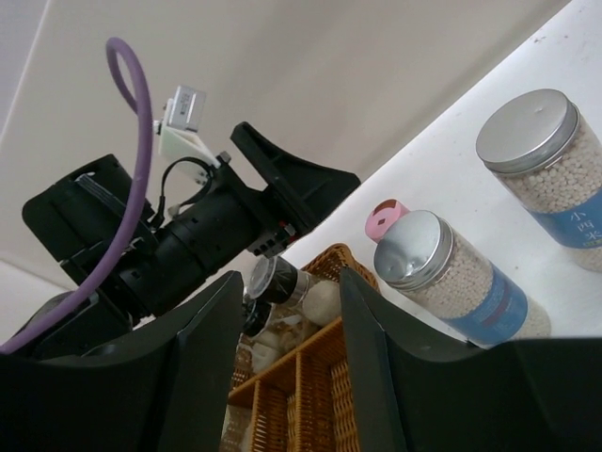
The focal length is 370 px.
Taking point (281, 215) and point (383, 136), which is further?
point (383, 136)

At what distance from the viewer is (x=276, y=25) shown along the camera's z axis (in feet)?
1.734

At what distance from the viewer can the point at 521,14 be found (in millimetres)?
522

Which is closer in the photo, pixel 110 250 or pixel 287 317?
pixel 110 250

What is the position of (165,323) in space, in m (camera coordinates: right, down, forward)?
(-0.034, 0.023, 0.091)

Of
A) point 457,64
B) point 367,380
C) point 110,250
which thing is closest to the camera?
point 367,380

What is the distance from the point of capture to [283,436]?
46.0 centimetres

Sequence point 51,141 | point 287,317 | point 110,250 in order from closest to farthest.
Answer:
point 110,250, point 287,317, point 51,141

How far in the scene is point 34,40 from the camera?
21.73 inches

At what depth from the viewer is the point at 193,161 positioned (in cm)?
29.4

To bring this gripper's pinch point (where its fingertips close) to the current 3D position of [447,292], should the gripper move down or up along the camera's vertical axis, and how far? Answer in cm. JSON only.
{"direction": "down", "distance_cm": 2.1}

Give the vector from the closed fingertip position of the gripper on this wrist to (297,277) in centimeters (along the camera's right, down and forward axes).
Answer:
(-0.1, 3.9, 30.6)

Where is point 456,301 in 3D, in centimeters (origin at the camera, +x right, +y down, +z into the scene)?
(10.2, 4.8, 24.4)

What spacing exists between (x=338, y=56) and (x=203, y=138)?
0.865 feet

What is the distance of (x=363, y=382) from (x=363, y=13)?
552 mm

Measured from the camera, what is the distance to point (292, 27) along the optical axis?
53.1 cm

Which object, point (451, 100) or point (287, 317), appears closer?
point (287, 317)

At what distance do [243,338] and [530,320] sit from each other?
0.358 metres

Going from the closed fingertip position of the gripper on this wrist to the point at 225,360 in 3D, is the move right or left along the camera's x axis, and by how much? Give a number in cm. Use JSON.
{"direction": "left", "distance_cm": 1.9}

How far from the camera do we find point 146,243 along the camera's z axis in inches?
10.40

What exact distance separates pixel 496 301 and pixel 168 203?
2.089 feet

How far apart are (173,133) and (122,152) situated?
0.457 m

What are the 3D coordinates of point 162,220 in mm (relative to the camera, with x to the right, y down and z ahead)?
(-109, -7, 288)

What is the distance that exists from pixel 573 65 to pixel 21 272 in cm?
112.2

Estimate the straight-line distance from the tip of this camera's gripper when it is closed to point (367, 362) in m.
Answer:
0.065

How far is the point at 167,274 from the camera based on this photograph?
0.267 m

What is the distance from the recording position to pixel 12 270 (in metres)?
0.862
